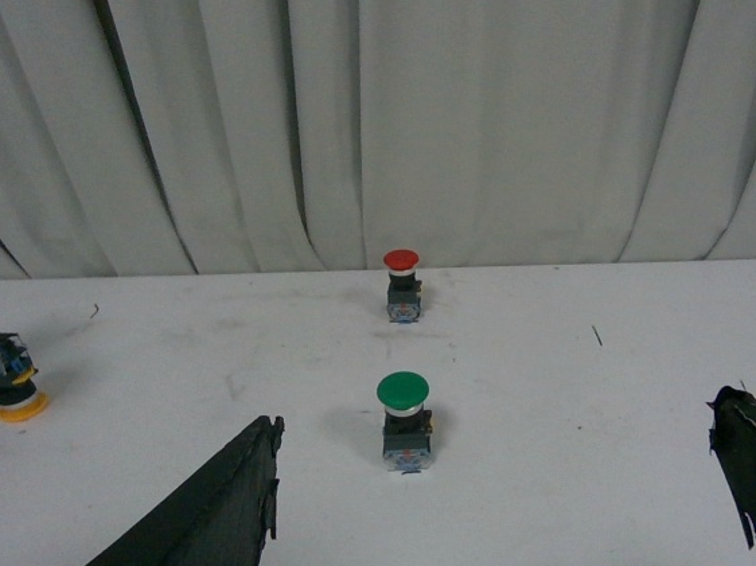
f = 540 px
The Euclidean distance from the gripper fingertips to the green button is 0.291 meters.
